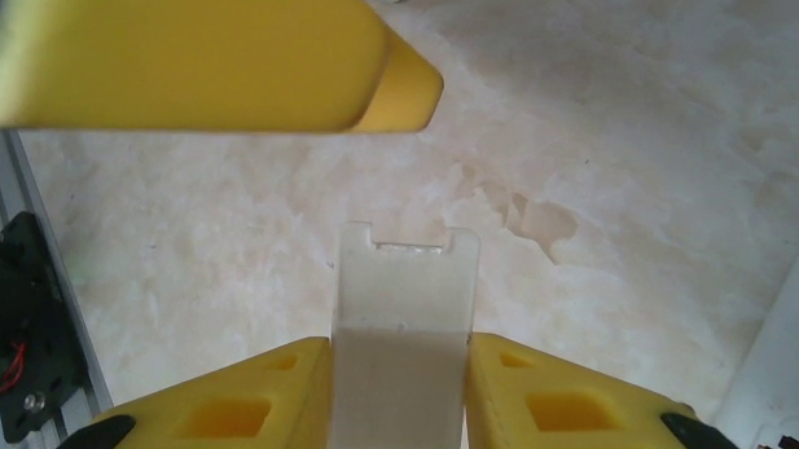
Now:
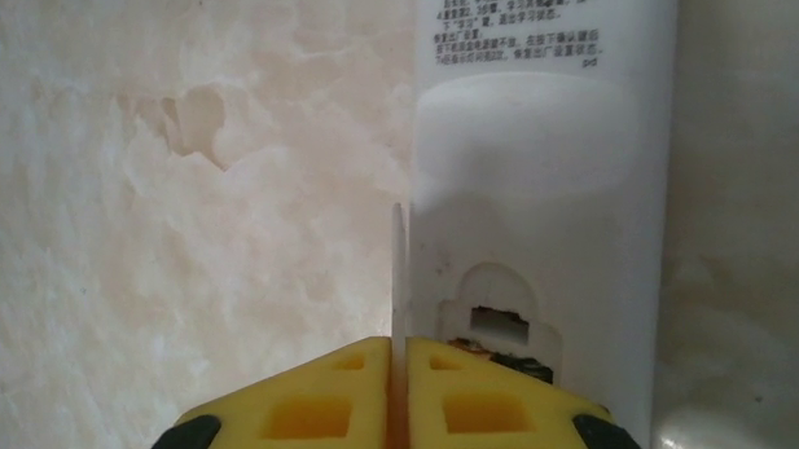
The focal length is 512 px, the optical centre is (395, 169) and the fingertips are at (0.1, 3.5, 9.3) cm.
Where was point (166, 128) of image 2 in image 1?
[508, 211]
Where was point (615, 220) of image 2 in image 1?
out of view
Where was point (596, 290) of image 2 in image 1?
out of view
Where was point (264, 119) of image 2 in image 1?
[611, 255]
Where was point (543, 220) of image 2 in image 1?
out of view
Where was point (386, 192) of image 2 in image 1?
[698, 344]
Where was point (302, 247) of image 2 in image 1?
[606, 341]
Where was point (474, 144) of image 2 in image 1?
out of view
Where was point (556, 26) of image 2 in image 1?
out of view
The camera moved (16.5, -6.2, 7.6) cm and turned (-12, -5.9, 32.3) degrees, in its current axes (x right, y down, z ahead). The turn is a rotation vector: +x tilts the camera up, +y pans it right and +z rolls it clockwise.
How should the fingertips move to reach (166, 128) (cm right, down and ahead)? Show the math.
Match in image 1: (508, 211)
Lens distortion: small
Without the rotation = (508, 211) rotated by (12, 5.9, -32.3) degrees = (540, 23)
Disparity in x = 540 - 166 = 374 px
Pixels from centre = 540 - 395 = 145 px
Depth = (focal length × move right - pixels from centre × move ahead) / disparity = (512 × 16.5 - 145 × 7.6) / 374 = (8448 - 1102) / 374 = 7346 / 374 = 19.6 cm
Right of the camera = (x - centre x) × depth / focal length = (166 - 395) × 19.6 / 512 = -8.8 cm
Down from the camera = (y - centre y) × depth / focal length = (128 - 169) × 19.6 / 512 = -1.6 cm
Offset = (right, down, depth) - fingertips = (-8.8, -1.6, 19.6) - (0.1, 3.5, 9.3) = (-8.9, -5.1, 10.3) cm
Between the fingers? no
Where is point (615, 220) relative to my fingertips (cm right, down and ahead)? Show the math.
Match in image 1: out of view, so can't triangulate
Estimated depth ≈ 8.2 cm
Right of the camera = (x - centre x) × depth / focal length = (615 - 395) × 8.2 / 512 = 3.5 cm
Down from the camera = (y - centre y) × depth / focal length = (220 - 169) × 8.2 / 512 = 0.8 cm
Offset = (right, down, depth) - fingertips = (3.5, 0.8, 8.2) - (0.1, 3.5, 9.3) = (3.4, -2.7, -1.1) cm
Between the fingers? no
